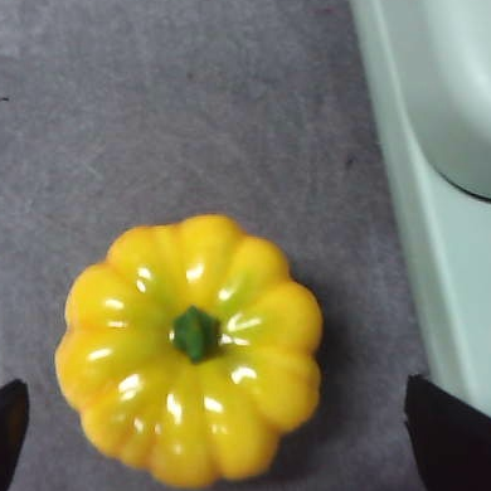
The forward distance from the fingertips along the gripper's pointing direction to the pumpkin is 3 centimeters.
